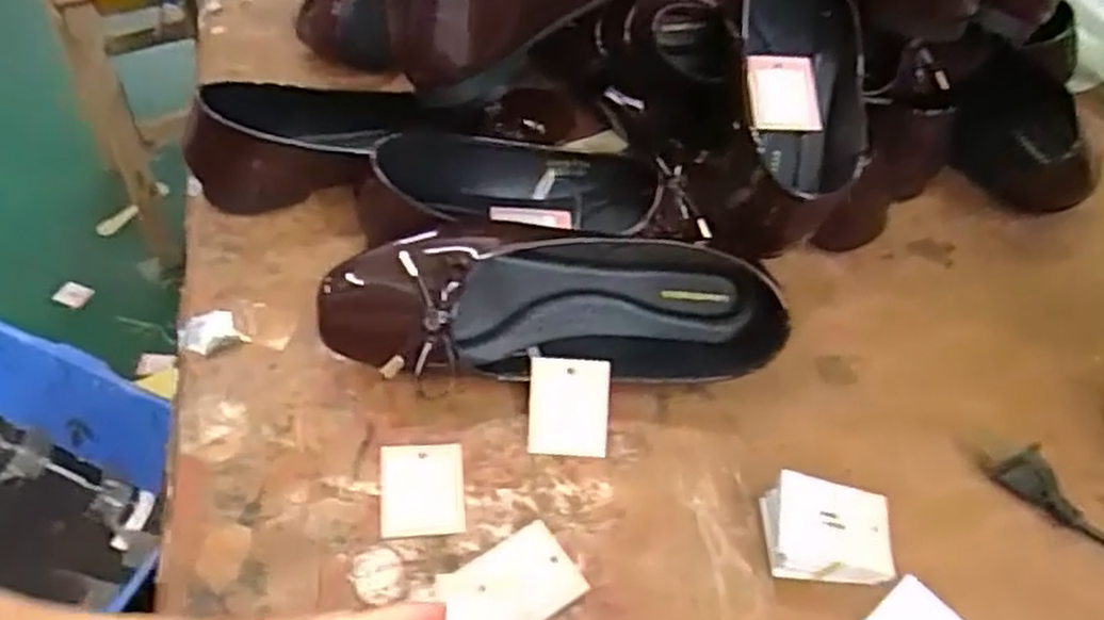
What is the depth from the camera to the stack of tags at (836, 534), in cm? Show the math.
Edges: (762, 528), (890, 528)
Physical size parallel to the image plane ≈ 6.1 cm
Apparent size = 890 - 762 = 128 px
Focal length ≈ 840 px
Distance = focal length * physical size / apparent size = 840 * 6.1 / 128 = 40.0 cm
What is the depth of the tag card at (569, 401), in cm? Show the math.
Edges: (569, 358), (569, 456)
Physical size parallel to the image plane ≈ 5.1 cm
Apparent size = 456 - 358 = 98 px
Distance = focal length * physical size / apparent size = 840 * 5.1 / 98 = 43.7 cm
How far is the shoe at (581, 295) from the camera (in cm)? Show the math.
Edges: (316, 298), (786, 309)
Physical size parallel to the image plane ≈ 25.4 cm
Apparent size = sqrt((786 - 316)^2 + (309 - 298)^2) = 470 px
Distance = focal length * physical size / apparent size = 840 * 25.4 / 470 = 45.4 cm
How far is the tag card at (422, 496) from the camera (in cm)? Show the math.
Edges: (421, 445), (421, 536)
Physical size parallel to the image plane ≈ 4.5 cm
Apparent size = 536 - 445 = 91 px
Distance = focal length * physical size / apparent size = 840 * 4.5 / 91 = 41.5 cm
